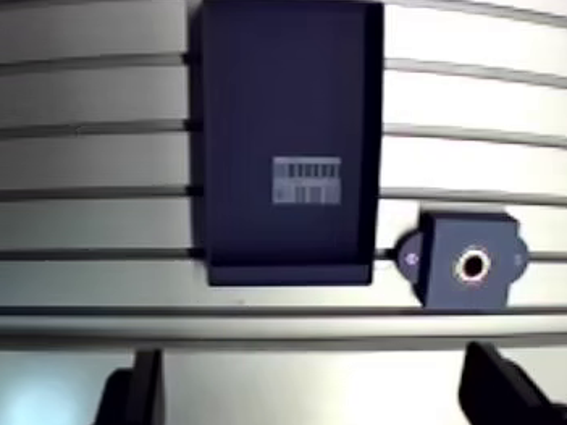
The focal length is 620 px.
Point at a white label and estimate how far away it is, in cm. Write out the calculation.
Position in the image: (306, 178)
Edge pixels: (273, 180), (340, 180)
Apparent span = 340 − 273 = 67 px
Physical span ≈ 5.0 cm
Depth = focal length × physical span / apparent span = 620 × 5.0 / 67 = 46.3 cm
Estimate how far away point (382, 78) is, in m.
0.402
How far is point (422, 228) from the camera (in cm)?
46.6
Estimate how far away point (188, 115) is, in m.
0.441
